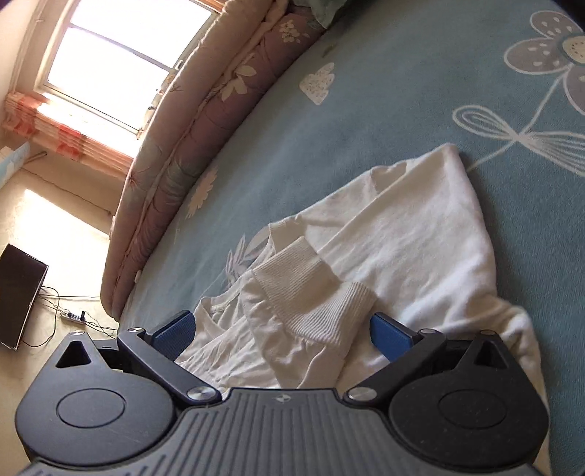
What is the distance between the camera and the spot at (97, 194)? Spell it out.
two hundred twenty-one centimetres
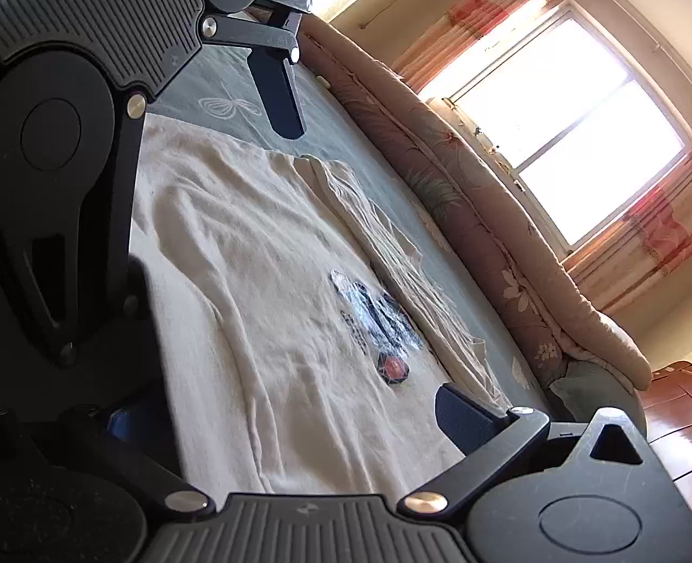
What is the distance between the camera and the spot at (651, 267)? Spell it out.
two hundred four centimetres
